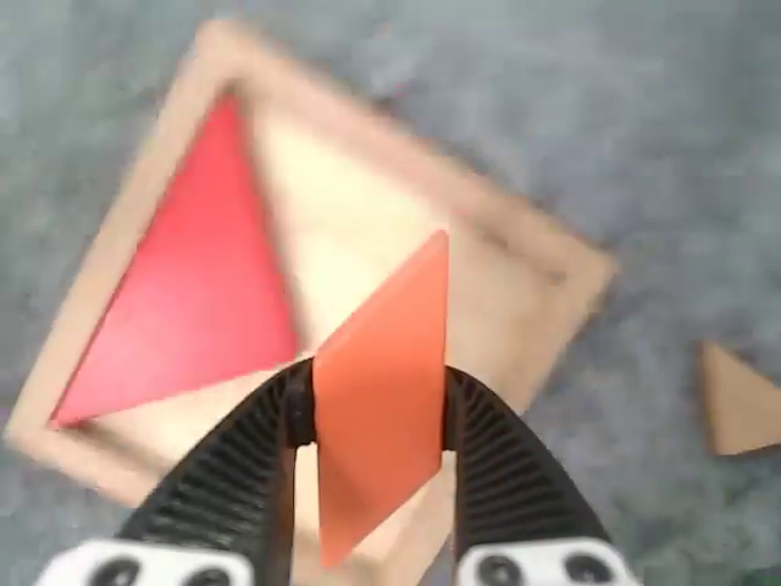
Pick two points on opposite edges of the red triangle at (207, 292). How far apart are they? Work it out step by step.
True size: about 4.9 cm
Endpoints: (135, 255), (297, 338)
Size in the image = sqrt((297 - 135)^2 + (338 - 255)^2) = 182 px
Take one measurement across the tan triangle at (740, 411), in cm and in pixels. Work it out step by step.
True size: about 2.8 cm
Endpoints: (740, 359), (740, 453)
Size in the image = 453 - 359 = 94 px
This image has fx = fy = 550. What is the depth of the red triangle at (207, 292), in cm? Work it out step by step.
Distance = focal length * true size / size in the image = 550 * 4.9 / 182 = 14.8 cm
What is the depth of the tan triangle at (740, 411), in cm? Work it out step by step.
Distance = focal length * true size / size in the image = 550 * 2.8 / 94 = 16.4 cm
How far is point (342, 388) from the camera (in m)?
0.112
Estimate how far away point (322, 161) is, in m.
0.150
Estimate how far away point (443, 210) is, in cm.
15.3
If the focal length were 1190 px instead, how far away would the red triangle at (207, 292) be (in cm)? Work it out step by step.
Distance = focal length * true size / size in the image = 1190 * 4.9 / 182 = 32.0 cm
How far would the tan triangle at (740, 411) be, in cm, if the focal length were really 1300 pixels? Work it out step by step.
Distance = focal length * true size / size in the image = 1300 * 2.8 / 94 = 38.7 cm
